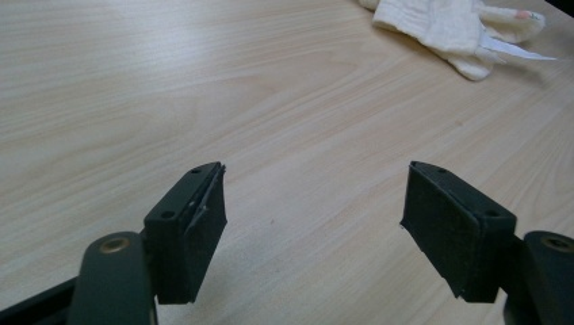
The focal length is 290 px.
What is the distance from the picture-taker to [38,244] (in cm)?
12.6

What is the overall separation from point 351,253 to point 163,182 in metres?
0.105

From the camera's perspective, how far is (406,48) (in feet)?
0.914

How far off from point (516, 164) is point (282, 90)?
186 mm

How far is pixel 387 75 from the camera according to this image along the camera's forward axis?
0.248 meters

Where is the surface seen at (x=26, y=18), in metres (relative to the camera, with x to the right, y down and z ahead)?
(-0.173, -0.096, 0.194)

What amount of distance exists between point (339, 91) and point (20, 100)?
0.197 m

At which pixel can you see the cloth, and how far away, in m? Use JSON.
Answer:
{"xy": [448, 22], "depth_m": 0.278}

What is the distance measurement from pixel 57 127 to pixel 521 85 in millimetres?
383

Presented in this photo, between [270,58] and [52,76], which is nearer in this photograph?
[52,76]

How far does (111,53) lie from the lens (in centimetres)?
19.4

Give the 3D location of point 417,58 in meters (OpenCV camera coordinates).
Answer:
(0.122, -0.097, 0.273)

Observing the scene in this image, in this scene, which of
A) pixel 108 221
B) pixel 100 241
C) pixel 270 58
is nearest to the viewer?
pixel 100 241

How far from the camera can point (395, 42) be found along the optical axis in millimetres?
281

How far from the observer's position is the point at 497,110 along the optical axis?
25.5 cm

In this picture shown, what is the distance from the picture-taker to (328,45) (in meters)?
0.253

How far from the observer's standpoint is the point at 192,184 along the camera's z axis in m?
0.082

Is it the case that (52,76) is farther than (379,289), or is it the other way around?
(52,76)
